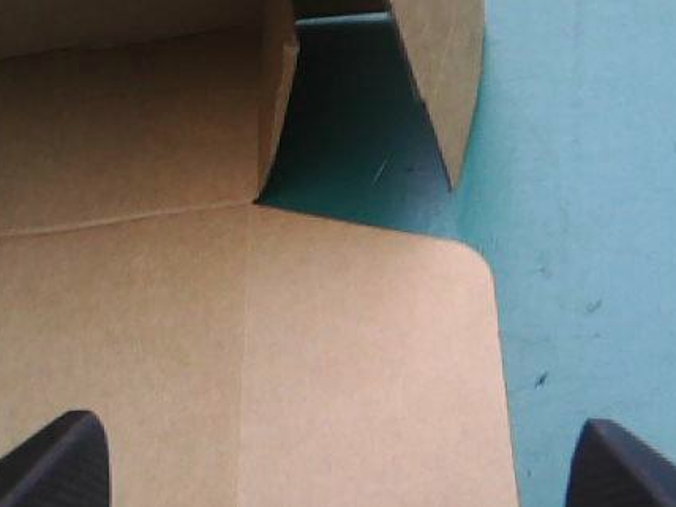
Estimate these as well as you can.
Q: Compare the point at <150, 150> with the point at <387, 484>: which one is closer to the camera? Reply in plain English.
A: The point at <387, 484>, by the look of it.
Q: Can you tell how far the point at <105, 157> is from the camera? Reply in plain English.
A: Around 351 mm.
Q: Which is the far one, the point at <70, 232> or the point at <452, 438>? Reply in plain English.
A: the point at <70, 232>
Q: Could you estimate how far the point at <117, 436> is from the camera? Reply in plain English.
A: Looks like 296 mm.
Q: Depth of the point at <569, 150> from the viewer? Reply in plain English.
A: The camera is 309 mm from the point at <569, 150>.
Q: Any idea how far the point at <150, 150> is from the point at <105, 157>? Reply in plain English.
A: Approximately 22 mm.
